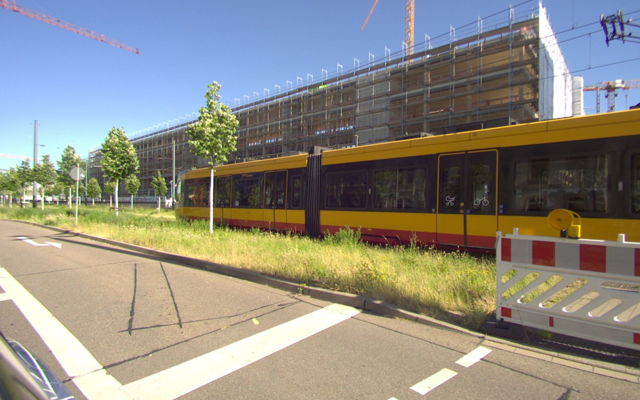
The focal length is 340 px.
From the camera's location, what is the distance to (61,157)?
2591 cm

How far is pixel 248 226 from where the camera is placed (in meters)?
15.5

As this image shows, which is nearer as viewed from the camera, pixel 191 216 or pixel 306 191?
pixel 306 191

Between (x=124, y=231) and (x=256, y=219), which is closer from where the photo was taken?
(x=124, y=231)

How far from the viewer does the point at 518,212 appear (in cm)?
804

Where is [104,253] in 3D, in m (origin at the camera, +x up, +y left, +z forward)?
(-1.36, 5.63, 8.87)

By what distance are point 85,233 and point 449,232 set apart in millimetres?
12930

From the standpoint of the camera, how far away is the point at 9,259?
7869 mm

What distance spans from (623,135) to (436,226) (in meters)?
4.23

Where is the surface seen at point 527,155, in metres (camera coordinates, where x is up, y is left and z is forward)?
(0.99, -4.73, 7.97)

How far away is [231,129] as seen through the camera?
13.0 m

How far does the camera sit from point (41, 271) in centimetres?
661

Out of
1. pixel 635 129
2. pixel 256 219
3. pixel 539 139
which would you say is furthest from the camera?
pixel 256 219

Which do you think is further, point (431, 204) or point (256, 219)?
point (256, 219)

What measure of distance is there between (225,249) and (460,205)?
6123 mm

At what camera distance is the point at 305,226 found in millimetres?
12944

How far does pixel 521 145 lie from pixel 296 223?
801 centimetres

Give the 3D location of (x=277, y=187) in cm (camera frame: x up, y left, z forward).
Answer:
(51, 177, 1416)

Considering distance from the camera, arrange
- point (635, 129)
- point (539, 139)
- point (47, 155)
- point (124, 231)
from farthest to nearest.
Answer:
1. point (47, 155)
2. point (124, 231)
3. point (539, 139)
4. point (635, 129)

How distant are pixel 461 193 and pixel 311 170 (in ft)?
18.3

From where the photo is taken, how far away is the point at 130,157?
19423 mm

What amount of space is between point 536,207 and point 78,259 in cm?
1058

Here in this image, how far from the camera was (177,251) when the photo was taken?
8449 mm
